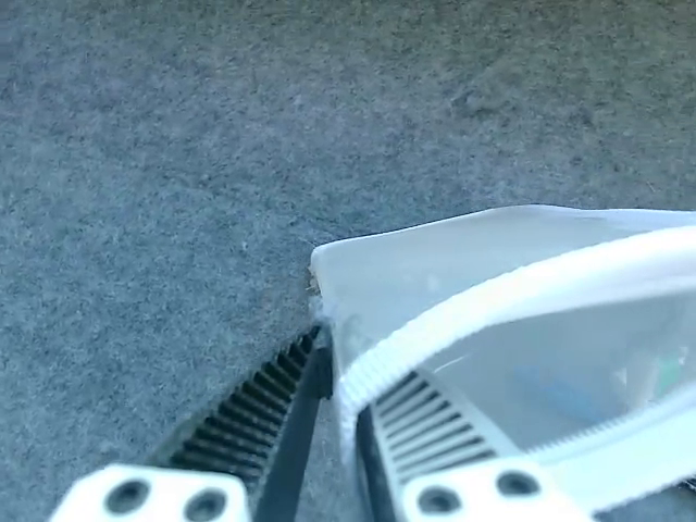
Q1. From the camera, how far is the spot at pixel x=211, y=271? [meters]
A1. 0.315 m

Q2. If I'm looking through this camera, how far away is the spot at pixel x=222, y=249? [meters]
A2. 0.319 m

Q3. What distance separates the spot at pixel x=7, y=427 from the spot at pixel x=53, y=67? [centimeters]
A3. 26.9 cm

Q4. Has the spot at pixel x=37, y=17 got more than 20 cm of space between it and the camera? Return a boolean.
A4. True

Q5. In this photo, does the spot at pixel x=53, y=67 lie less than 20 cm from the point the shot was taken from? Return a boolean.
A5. False

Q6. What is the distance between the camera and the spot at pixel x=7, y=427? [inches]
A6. 11.7 in

